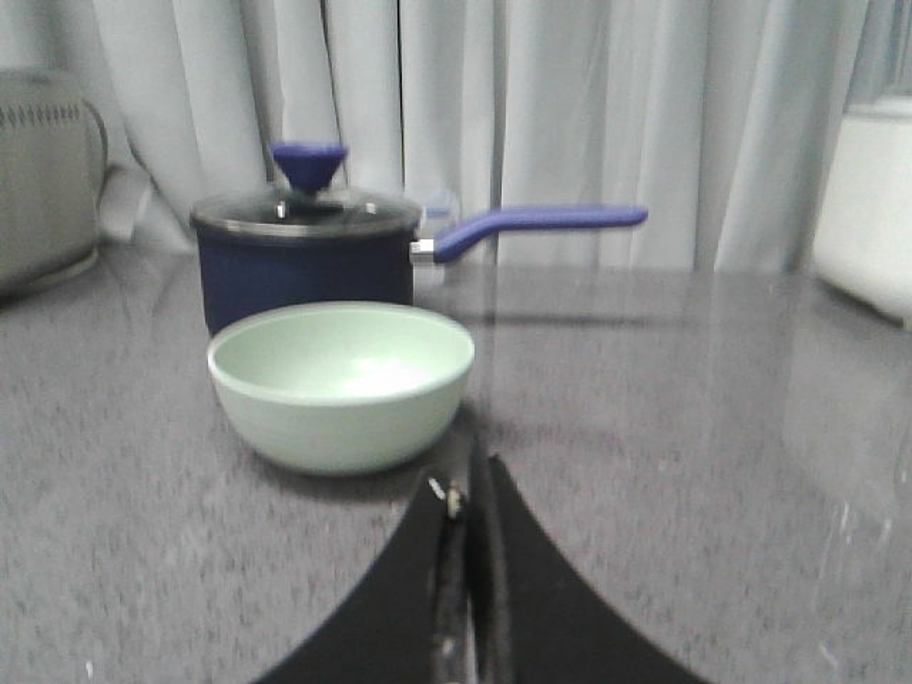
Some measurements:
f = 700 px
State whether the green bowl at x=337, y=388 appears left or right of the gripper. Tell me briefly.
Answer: Left!
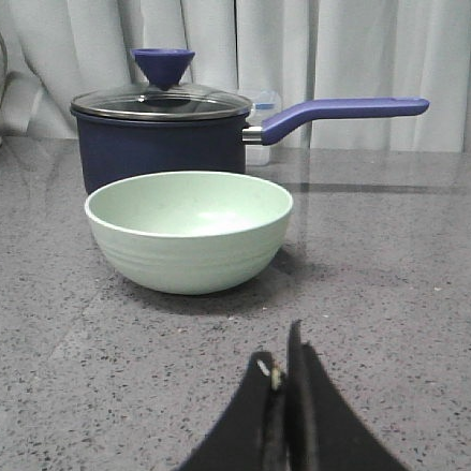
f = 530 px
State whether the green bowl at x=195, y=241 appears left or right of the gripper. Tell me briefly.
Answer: Left!
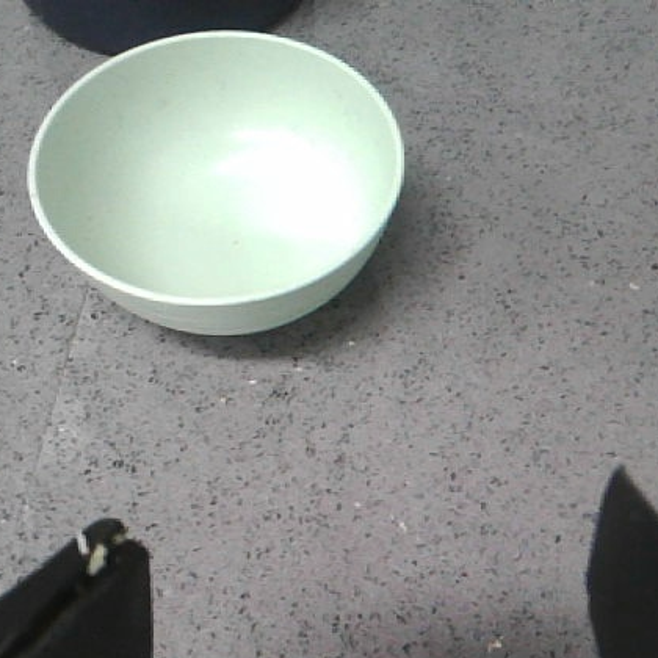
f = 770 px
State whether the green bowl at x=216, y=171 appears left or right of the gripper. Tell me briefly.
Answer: Left!
